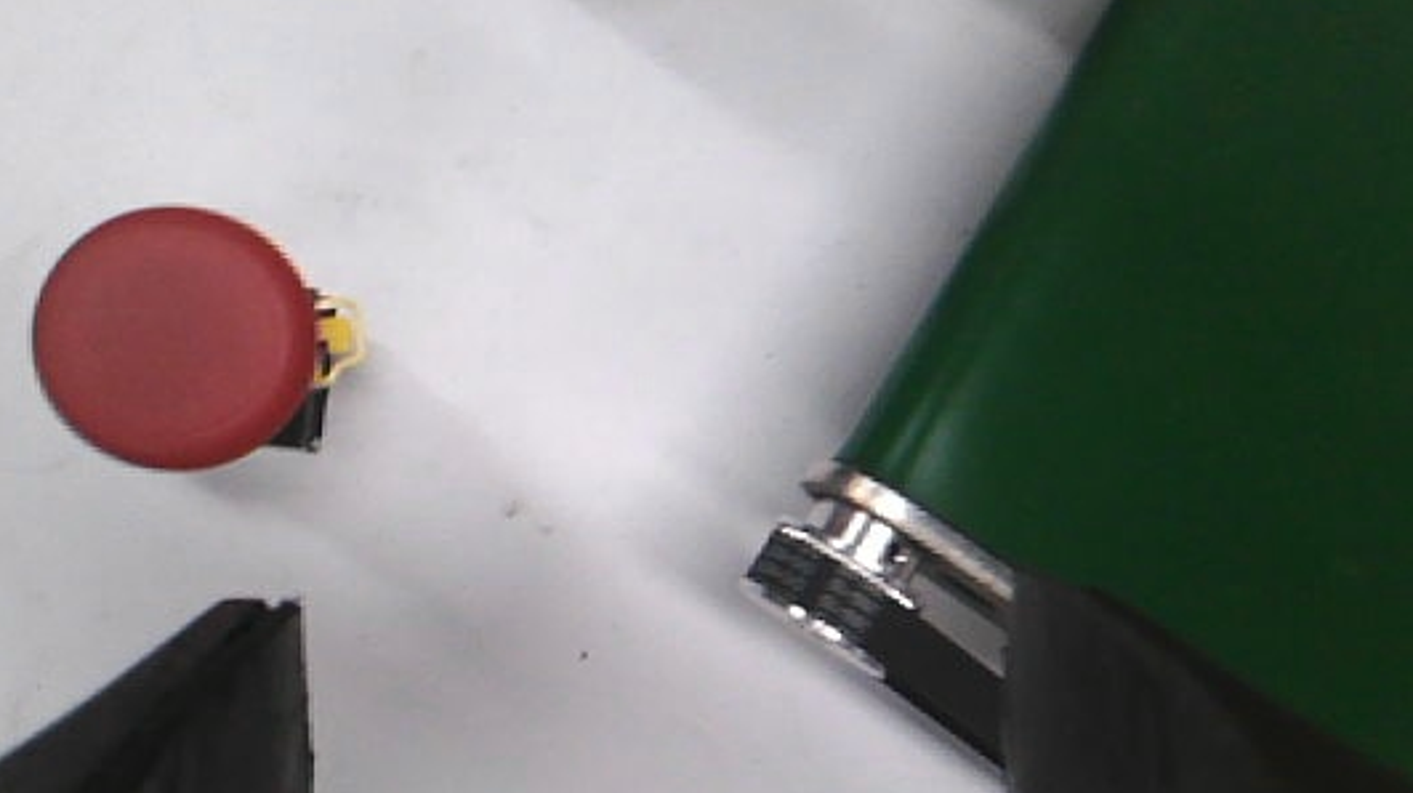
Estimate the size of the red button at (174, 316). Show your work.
True size ≈ 3.7 cm
Edge pixels: (174, 208), (174, 469)
Size in pixels = 469 - 208 = 261 px
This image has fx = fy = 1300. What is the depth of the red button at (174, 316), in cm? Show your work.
Depth = focal length · true size / size in pixels = 1300 · 3.7 / 261 = 18.4 cm
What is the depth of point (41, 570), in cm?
24.9
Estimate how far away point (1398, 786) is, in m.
0.080
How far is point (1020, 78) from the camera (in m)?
0.296
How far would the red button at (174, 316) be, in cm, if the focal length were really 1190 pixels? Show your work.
Depth = focal length · true size / size in pixels = 1190 · 3.7 / 261 = 16.9 cm
